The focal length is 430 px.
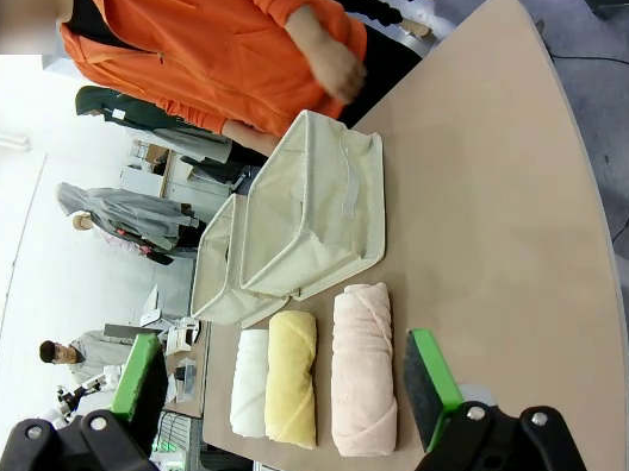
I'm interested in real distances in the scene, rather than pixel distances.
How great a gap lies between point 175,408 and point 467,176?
8.075 ft

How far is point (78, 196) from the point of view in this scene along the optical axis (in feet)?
8.453

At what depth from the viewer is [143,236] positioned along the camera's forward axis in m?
2.718

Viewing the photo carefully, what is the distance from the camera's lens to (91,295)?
4657 millimetres

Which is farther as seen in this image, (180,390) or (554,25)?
(180,390)

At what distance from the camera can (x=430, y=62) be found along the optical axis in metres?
0.587

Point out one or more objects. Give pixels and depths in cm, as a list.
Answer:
- pink towel (363, 369): 49.1 cm

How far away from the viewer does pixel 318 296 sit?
2.433 feet

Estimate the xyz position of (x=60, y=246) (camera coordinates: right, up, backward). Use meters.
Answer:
(-3.118, -0.146, -4.674)

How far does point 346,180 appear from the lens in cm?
60.3

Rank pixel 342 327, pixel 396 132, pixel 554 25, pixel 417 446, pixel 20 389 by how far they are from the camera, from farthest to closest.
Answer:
pixel 20 389, pixel 554 25, pixel 396 132, pixel 342 327, pixel 417 446

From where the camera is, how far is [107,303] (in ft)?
15.488

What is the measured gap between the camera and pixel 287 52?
0.720 meters

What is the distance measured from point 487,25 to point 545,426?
54.0 cm

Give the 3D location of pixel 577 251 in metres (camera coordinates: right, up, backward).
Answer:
(0.236, -0.015, -0.338)

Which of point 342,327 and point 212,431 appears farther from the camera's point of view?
point 212,431

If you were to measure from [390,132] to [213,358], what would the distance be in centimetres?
87.4

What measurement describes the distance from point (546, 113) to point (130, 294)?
5199mm
